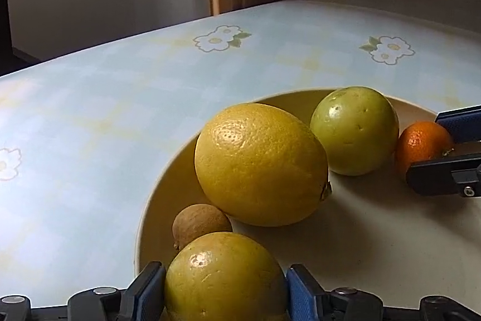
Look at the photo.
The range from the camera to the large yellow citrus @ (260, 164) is 0.170 m.
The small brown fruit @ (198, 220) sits 0.180 m from the camera.
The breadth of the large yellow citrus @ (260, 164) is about 0.058 m.
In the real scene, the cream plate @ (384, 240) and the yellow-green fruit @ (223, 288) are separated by 0.104 m, point to point.
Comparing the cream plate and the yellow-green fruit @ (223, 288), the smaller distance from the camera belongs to the yellow-green fruit.
